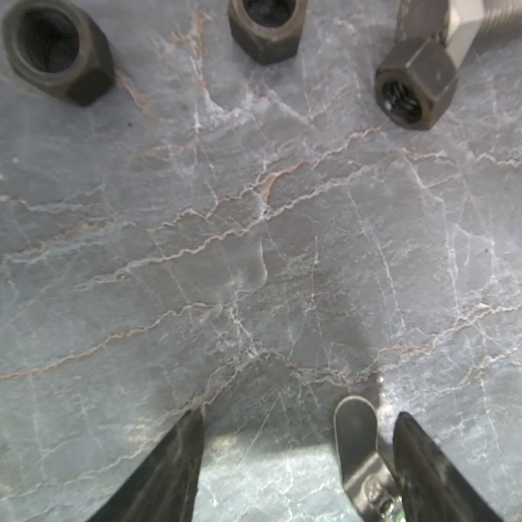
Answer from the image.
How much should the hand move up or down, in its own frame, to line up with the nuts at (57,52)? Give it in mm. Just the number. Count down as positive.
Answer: -99
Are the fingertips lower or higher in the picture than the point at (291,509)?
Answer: higher
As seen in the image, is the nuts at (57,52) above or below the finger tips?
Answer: above
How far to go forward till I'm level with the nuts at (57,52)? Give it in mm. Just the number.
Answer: 34
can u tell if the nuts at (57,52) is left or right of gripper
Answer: left
